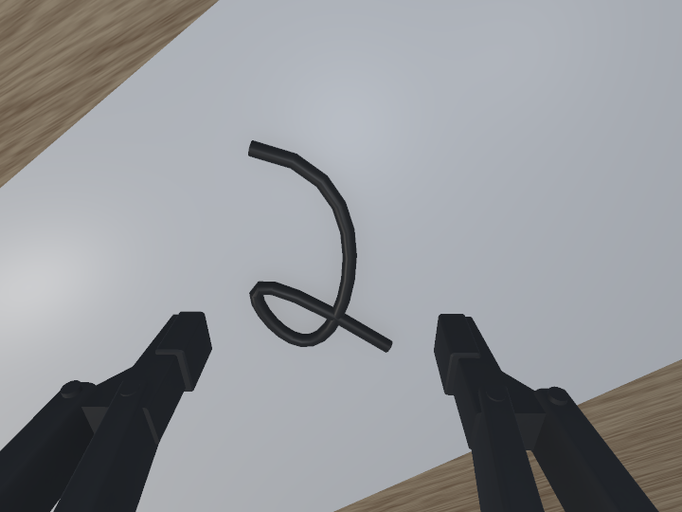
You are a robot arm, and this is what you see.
Give me the depth of the surface at 277,225. In mm, please.
173 mm
dist the surface at 608,228 to the surface at 437,224? In mm, please.
73 mm
Find the distance between the surface at 445,454 and the surface at 576,356. In mm, please.
88 mm
Measure the straight-line distance from the surface at 159,275 to the surface at 277,225. In mm, please.
61 mm
From the camera, how far is the surface at 445,454? In mm, please.
220 mm
Which one's further back, the surface at 332,469 or the surface at 437,224?
the surface at 332,469
Let me know the depth of the surface at 608,228. In mm, please.
170 mm
Report the depth value at the surface at 576,356. In mm, please.
194 mm
